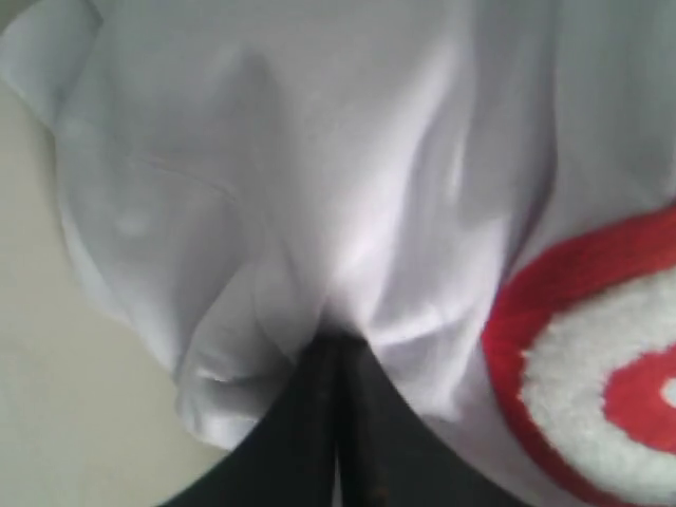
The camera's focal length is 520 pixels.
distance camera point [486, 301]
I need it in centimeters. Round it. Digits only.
11
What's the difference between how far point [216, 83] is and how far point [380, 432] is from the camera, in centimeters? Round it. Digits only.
4
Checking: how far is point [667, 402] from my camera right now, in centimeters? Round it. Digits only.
10
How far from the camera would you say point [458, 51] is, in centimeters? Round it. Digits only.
10
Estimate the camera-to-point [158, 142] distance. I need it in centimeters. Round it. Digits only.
12
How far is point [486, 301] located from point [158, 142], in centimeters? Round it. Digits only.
8
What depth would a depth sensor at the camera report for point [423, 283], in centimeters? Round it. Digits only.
11
